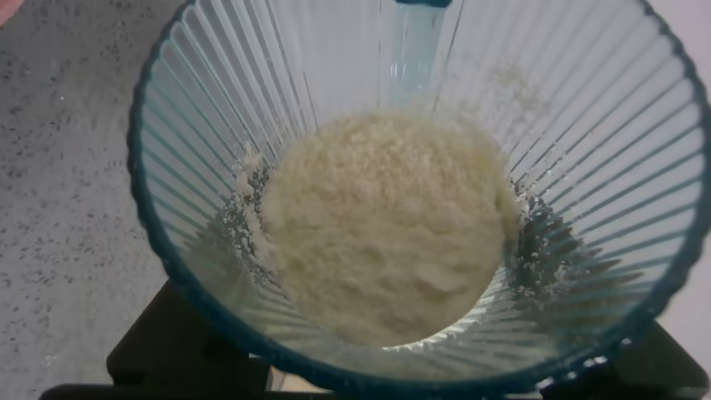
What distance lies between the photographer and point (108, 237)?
0.259 metres

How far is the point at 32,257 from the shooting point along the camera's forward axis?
208mm

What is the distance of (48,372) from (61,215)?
11.1 centimetres

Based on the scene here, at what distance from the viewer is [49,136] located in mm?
199

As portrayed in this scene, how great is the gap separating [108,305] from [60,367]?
47 millimetres

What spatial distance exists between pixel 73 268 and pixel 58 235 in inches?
1.16

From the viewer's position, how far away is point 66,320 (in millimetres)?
242

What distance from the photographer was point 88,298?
0.255 meters

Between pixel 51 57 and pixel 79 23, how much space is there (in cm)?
2.6

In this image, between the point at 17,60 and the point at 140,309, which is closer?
the point at 17,60

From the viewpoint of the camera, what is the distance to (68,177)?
217mm

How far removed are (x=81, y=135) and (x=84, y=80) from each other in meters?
0.032

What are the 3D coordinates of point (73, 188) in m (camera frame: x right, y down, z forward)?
(-0.173, -0.010, 0.222)

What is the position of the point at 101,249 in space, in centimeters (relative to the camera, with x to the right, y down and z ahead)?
(-18.0, 3.3, 25.6)

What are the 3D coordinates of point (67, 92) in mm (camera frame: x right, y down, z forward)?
(-162, -63, 202)

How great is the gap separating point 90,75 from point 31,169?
0.064 metres

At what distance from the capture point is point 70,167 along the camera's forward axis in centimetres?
21.6

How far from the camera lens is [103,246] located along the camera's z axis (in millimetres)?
257

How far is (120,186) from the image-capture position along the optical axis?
0.258m
